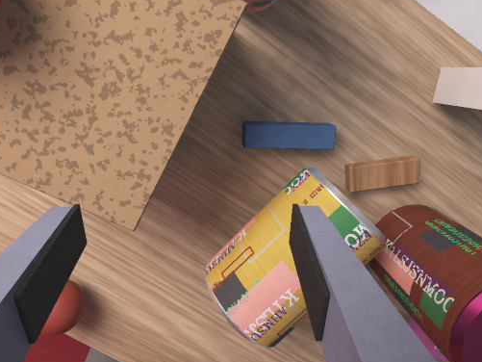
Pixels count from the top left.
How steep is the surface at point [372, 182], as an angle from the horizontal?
0 deg.

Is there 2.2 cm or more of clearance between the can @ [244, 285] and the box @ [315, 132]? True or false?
False.

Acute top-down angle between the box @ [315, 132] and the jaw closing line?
2 deg.

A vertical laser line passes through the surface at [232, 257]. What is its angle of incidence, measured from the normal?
72 deg.

